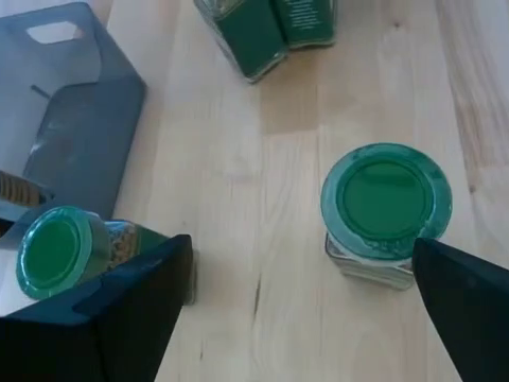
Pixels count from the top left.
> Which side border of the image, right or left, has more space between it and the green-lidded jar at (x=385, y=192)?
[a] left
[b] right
[a] left
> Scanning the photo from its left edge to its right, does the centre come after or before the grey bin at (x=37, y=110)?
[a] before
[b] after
[b] after
